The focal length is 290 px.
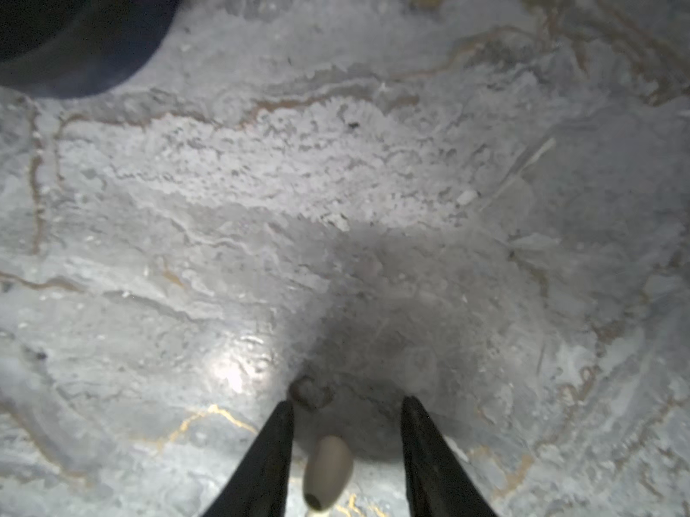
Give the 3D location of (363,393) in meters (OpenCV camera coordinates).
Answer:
(0.006, 0.042, 0.097)

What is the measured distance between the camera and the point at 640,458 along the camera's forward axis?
0.099 metres

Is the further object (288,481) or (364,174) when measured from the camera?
(364,174)

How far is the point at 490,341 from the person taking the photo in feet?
0.311

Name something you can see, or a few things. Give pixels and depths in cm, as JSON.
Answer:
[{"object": "bench", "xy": [217, 179], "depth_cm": 8.9}]

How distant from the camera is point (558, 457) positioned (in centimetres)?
9.9

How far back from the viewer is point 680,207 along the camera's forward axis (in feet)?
0.292

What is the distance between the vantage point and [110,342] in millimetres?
96

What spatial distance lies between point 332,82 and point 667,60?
0.331 feet

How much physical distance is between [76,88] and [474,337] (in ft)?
0.451

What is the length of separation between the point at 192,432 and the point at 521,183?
0.432 ft

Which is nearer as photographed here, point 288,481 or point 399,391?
point 288,481

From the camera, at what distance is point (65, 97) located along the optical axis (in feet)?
0.277

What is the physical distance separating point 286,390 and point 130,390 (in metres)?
0.052

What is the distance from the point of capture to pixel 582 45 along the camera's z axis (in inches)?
3.29

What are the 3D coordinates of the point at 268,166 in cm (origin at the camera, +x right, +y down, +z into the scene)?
(-2.3, -2.7, 8.9)

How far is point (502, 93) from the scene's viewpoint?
0.280ft
